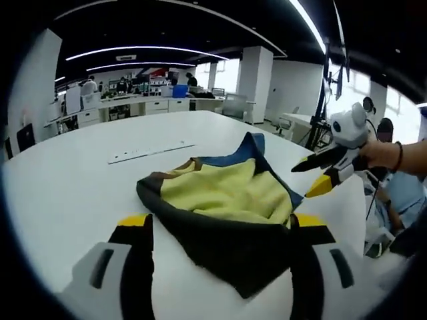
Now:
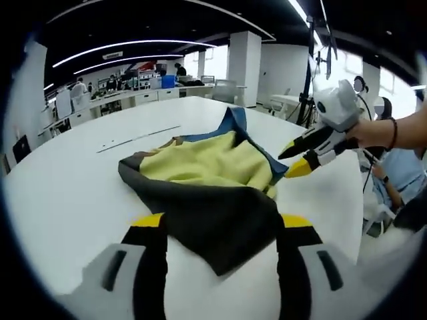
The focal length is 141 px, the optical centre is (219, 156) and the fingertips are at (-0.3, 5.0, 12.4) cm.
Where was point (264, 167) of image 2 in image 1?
[285, 201]
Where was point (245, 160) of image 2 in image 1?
[268, 193]
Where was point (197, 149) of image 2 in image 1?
[218, 176]
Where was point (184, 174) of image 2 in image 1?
[206, 203]
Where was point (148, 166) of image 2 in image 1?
[169, 190]
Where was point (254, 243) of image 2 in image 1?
[276, 269]
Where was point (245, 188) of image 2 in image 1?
[270, 225]
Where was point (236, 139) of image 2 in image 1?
[256, 168]
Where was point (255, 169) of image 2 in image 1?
[278, 203]
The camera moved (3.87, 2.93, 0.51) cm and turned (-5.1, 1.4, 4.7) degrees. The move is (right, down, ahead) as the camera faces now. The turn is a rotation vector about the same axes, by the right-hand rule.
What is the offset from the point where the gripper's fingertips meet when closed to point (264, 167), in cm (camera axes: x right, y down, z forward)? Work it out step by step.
Same point in image 1: (285, 201)
Lens distortion: too large to triangulate
Estimated depth ~ 20.4 cm
Right of the camera ~ 6.7 cm
Down from the camera ~ 1.6 cm
From the fingertips = (right, down, depth) - fingertips = (6.7, 1.6, 20.4) - (-0.3, 5.0, 12.4) = (7.0, -3.4, 8.0) cm
Between the fingers? no
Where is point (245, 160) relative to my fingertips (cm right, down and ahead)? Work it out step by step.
Same point in image 1: (268, 193)
Lens distortion: too large to triangulate
Estimated depth ~ 21.0 cm
Right of the camera = (x - centre x) * depth / focal length = (245 - 219) * 21.0 / 141 = 3.9 cm
Down from the camera = (y - centre y) * depth / focal length = (160 - 156) * 21.0 / 141 = 0.6 cm
From the fingertips = (right, down, depth) - fingertips = (3.9, 0.6, 21.0) - (-0.3, 5.0, 12.4) = (4.2, -4.4, 8.6) cm
Between the fingers? no
